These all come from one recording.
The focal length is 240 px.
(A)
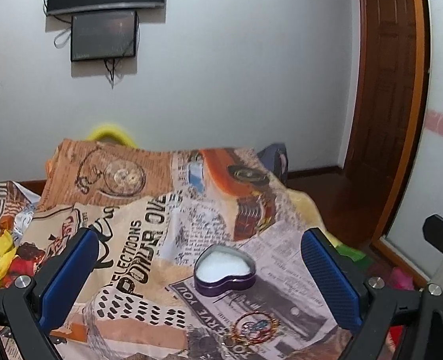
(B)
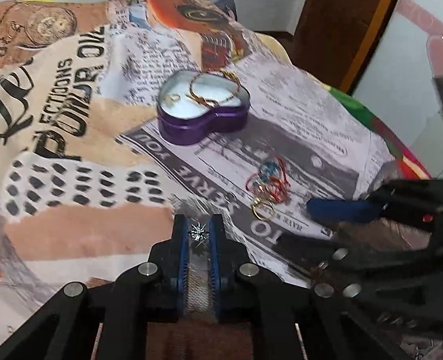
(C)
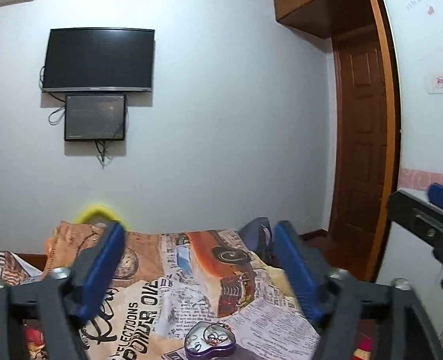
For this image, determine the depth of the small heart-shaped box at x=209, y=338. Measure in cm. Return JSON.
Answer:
{"result_cm": 42}
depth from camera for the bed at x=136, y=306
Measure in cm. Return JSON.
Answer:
{"result_cm": 50}
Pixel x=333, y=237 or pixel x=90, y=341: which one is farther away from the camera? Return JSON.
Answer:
{"result": "pixel x=333, y=237"}
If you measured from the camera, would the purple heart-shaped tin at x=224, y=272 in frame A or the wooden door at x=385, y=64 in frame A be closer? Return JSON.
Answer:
{"result": "purple heart-shaped tin"}
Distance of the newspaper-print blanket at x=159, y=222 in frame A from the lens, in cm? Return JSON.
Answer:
{"result_cm": 49}
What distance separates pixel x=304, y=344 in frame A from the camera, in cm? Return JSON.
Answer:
{"result_cm": 26}
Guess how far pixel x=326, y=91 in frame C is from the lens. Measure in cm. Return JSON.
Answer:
{"result_cm": 214}
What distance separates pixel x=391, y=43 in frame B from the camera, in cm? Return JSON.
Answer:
{"result_cm": 83}
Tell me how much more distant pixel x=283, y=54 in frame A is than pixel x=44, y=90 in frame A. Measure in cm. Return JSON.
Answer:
{"result_cm": 47}
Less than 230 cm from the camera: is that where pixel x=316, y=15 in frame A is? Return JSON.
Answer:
{"result": true}
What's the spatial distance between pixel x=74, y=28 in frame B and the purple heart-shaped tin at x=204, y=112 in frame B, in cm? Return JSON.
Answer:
{"result_cm": 43}
